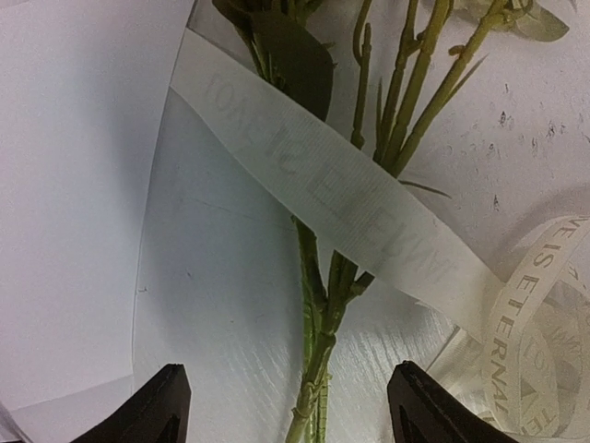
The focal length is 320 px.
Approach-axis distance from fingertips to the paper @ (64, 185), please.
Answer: Approx. 6.5 cm.
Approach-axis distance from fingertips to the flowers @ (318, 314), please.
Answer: Approx. 1.0 cm.
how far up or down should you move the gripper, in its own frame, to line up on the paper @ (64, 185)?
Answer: It's 4.5 cm up.
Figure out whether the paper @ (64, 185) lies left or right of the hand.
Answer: Easy: left.
